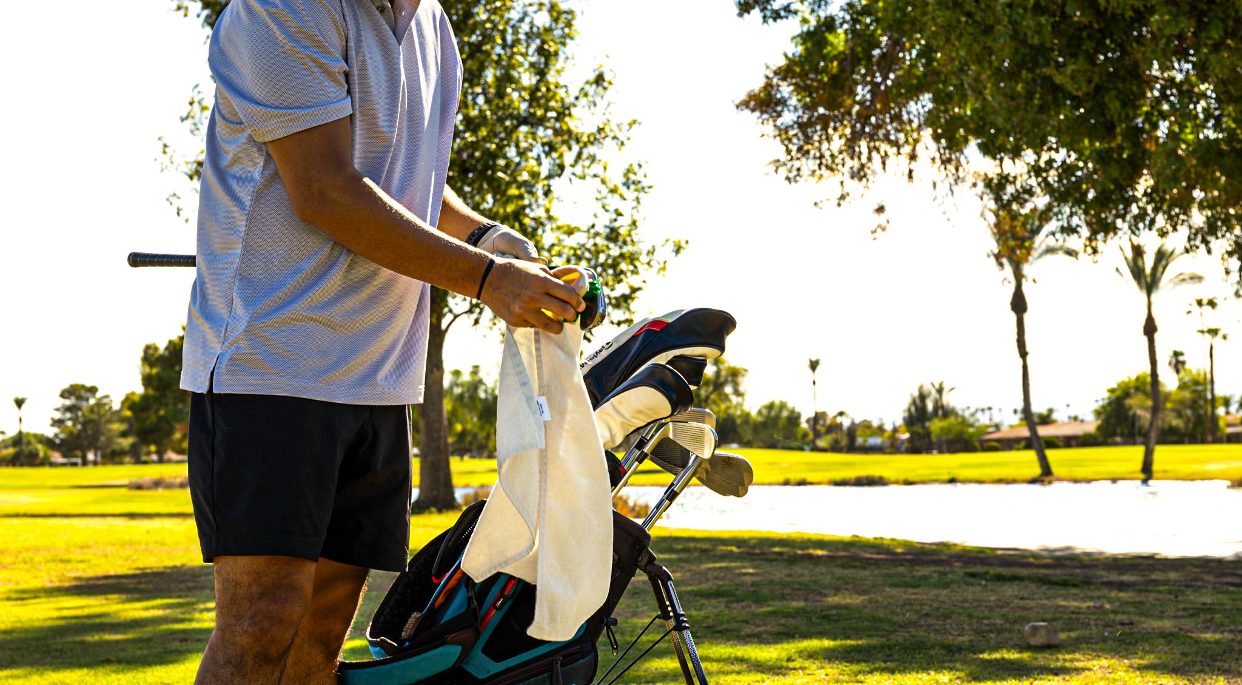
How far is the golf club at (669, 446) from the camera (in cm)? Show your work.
Opposite edges: (608, 467), (716, 434)
Real size ≈ 30.0 cm
Apparent size = √((716 - 608)² + (467 - 434)²) = 113 px
Focal length ≈ 930 px
Distance = focal length × real size / apparent size = 930 × 30.0 / 113 = 246.9 cm
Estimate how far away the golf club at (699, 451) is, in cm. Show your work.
Opposite edges: (715, 434), (642, 523)
Real size ≈ 31.0 cm
Apparent size = √((715 - 642)² + (523 - 434)²) = 115 px
Distance = focal length × real size / apparent size = 930 × 31.0 / 115 = 250.7 cm
